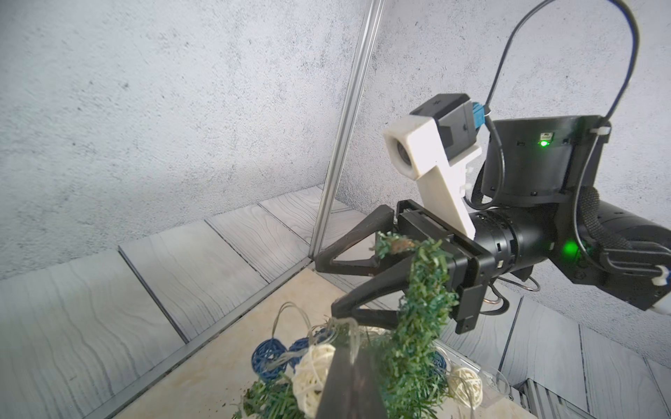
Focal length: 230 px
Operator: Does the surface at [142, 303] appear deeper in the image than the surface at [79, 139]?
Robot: Yes.
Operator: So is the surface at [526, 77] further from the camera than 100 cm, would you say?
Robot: No.
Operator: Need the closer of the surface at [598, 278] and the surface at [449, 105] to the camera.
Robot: The surface at [449, 105].
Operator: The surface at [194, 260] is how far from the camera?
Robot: Around 42.5 cm.
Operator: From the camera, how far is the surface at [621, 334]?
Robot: Around 53.6 cm.
